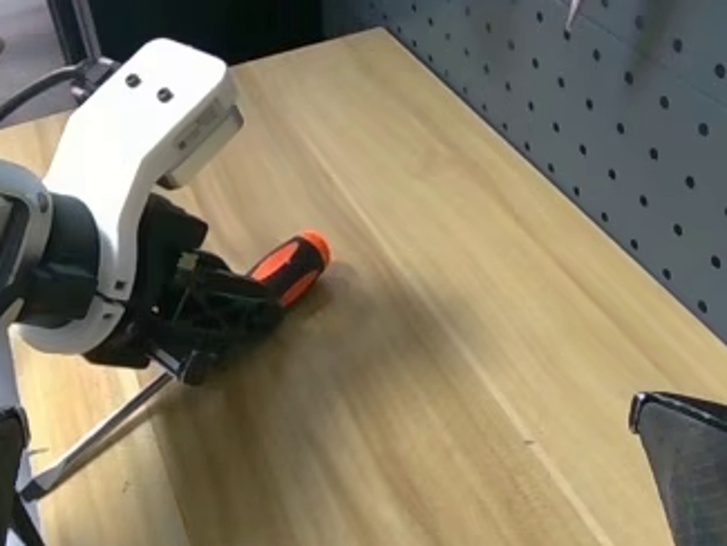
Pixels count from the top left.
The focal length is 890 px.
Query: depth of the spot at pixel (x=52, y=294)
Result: 27.9 centimetres
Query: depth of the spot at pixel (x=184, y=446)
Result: 35.3 centimetres
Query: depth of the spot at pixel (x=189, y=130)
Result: 30.6 centimetres
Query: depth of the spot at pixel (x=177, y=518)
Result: 32.7 centimetres
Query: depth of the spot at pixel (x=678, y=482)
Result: 9.9 centimetres
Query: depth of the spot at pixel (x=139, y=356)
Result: 32.4 centimetres
